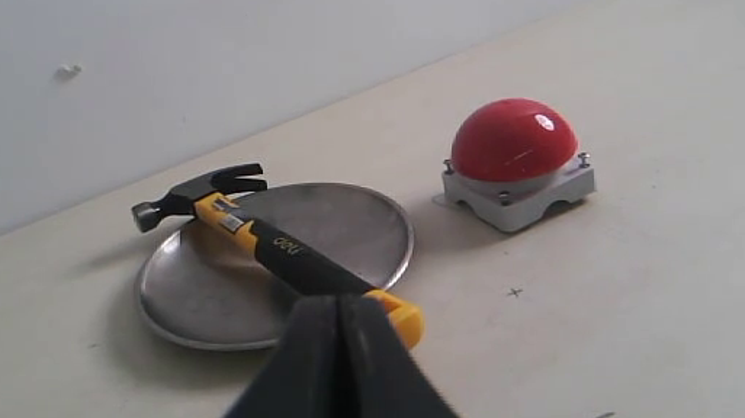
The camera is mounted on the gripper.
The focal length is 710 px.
Input: If the hammer located at (x=201, y=198) were nudged slightly to the left in the image, would the gap between it and the red button located at (x=514, y=140) in the photo shrink?
Output: no
Input: Dragging a cursor across the photo from the left edge to the right edge, which would it pass first, the red button located at (x=514, y=140) or the hammer located at (x=201, y=198)?
Output: the hammer
